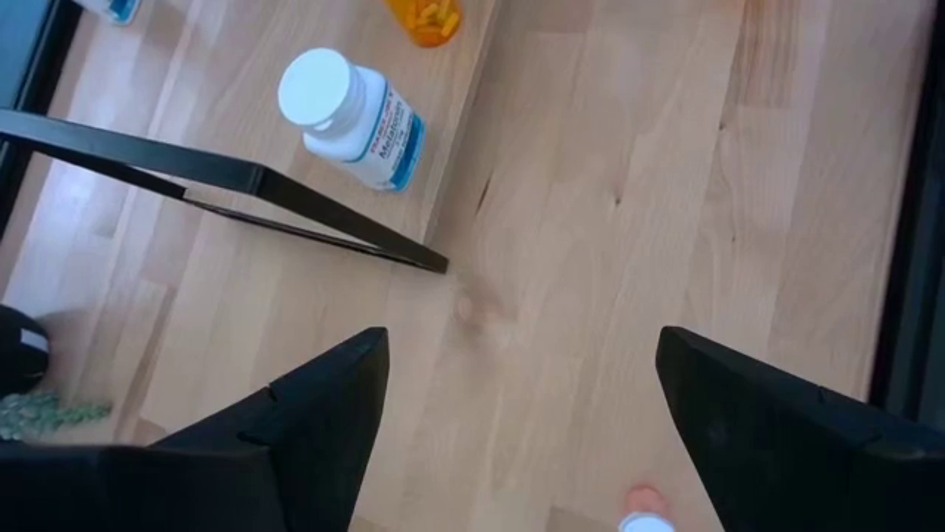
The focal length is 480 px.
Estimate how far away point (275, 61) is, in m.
0.343
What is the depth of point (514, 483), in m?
0.291
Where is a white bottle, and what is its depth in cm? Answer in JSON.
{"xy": [359, 123], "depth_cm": 23.5}
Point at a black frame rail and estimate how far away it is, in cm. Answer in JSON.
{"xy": [110, 152], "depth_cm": 17.9}
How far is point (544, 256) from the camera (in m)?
0.309
